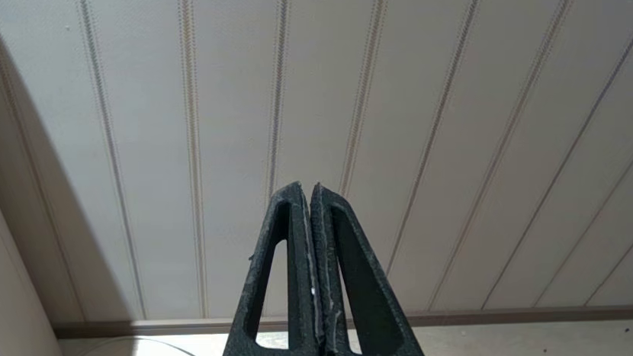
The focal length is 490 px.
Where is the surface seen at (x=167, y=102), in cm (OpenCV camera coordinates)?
(-20.7, -10.4, 67.2)

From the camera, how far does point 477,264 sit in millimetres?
906

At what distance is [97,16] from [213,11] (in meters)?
0.143

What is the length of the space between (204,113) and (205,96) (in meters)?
0.027

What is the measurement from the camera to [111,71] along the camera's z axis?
637mm

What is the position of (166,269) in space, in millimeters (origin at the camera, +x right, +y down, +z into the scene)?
(-284, 173, 894)

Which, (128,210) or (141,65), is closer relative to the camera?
(141,65)

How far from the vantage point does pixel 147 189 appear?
0.769m

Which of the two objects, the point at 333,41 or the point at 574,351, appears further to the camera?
the point at 574,351

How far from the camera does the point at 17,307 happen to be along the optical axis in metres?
0.743

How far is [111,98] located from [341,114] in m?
0.318

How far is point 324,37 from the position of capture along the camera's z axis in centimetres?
62.9

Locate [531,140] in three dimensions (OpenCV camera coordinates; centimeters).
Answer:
(30.1, -5.1, 73.9)

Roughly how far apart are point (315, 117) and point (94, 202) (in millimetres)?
393

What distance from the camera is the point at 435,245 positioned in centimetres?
87.9

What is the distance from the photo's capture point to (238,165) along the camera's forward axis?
0.749 m

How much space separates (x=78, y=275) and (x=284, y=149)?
500 mm

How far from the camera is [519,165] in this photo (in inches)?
30.17

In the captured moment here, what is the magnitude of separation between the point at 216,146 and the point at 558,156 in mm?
497

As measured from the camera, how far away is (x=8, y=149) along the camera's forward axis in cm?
70.3

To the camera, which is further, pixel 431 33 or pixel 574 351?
pixel 574 351
